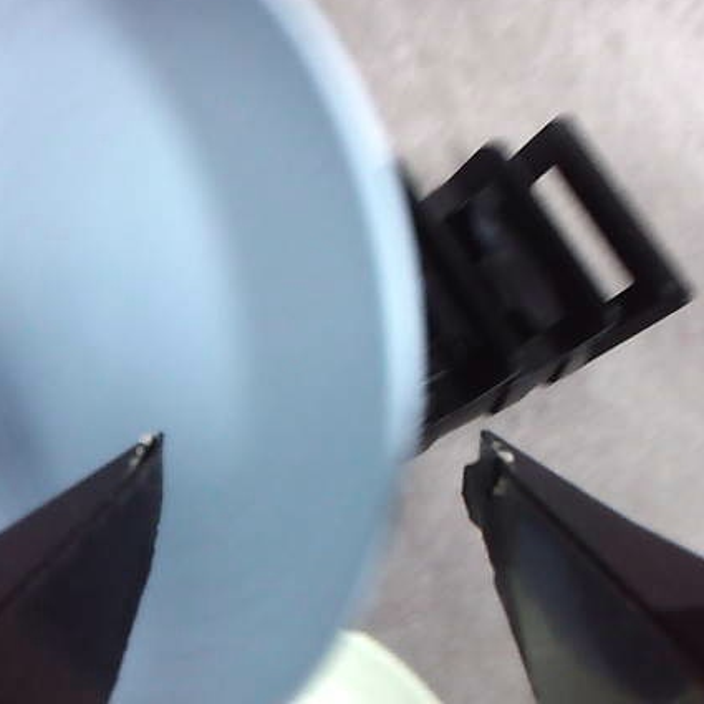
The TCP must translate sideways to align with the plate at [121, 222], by 53 mm left.
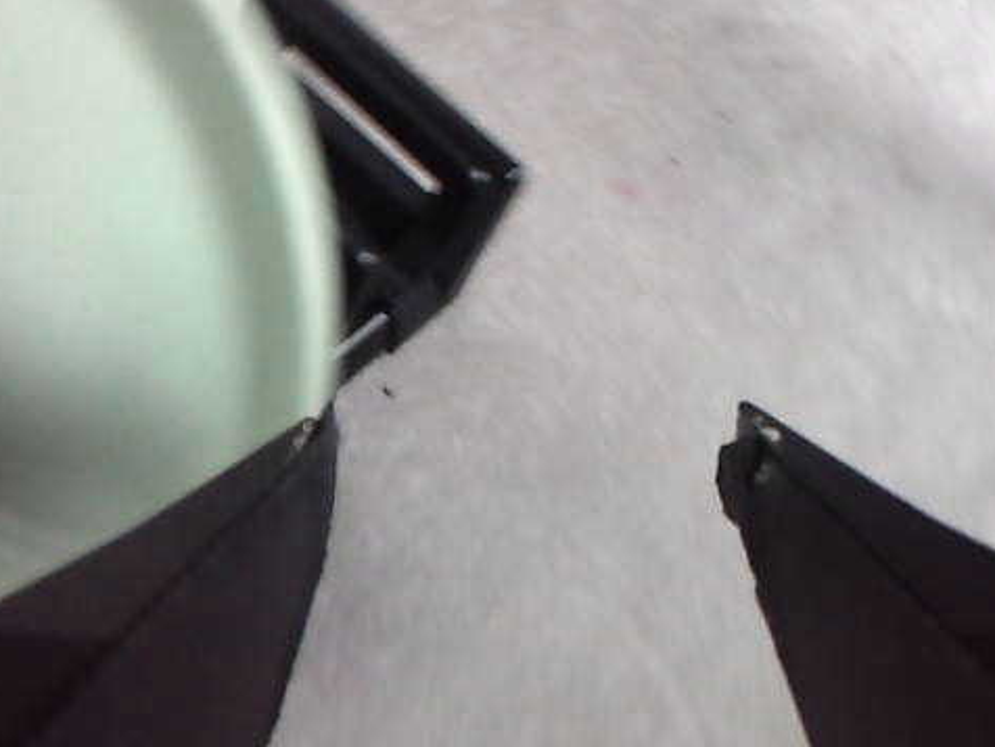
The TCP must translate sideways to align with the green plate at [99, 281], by 99 mm left.
